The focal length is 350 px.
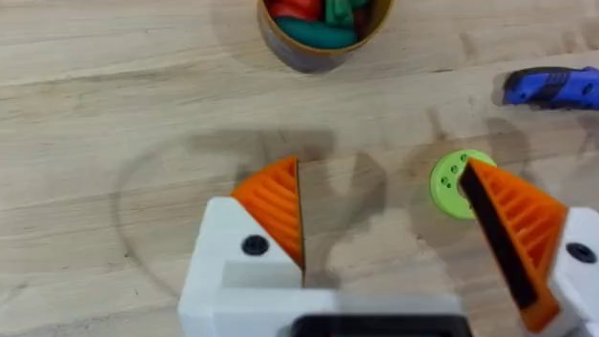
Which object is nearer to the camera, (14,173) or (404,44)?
(14,173)

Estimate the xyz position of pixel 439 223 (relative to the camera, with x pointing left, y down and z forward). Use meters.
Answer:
(-0.167, 0.066, 0.417)

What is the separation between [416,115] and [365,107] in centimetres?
6.4

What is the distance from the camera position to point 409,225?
41.1cm

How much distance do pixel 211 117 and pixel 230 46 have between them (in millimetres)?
88

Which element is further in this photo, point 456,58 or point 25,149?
point 456,58

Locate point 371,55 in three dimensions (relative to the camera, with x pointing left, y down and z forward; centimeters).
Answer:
(-8.8, -13.7, 42.6)

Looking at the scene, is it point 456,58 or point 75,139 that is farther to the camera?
point 456,58

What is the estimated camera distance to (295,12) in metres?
0.36

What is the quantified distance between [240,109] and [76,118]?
6.87 inches

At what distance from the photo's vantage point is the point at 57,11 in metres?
0.38

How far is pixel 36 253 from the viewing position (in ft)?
1.15

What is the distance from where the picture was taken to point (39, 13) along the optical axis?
376mm

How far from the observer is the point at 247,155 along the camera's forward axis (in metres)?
0.40

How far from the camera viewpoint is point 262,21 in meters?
0.37

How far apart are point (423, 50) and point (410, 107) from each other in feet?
0.25

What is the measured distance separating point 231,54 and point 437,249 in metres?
0.33

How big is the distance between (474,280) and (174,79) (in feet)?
1.38

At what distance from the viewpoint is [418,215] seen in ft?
1.36

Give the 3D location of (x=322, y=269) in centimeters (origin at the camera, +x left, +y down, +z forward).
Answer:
(-2.6, 11.4, 39.2)

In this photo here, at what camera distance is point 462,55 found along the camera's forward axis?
0.45m
